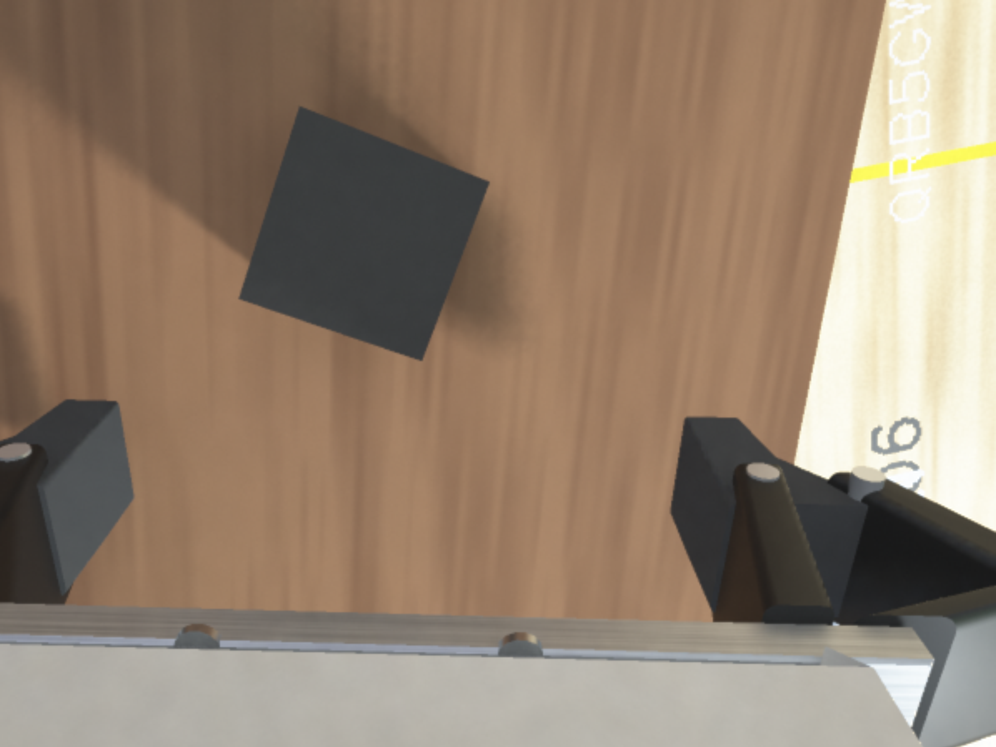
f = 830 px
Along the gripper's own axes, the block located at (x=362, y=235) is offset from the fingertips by 0.4 cm left, 4.1 cm up and 0.7 cm back.
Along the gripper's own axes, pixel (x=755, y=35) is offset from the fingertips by 6.3 cm right, 6.7 cm up and 3.6 cm forward.
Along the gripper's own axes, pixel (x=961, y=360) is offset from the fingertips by 11.5 cm right, 0.5 cm up and 3.5 cm forward.
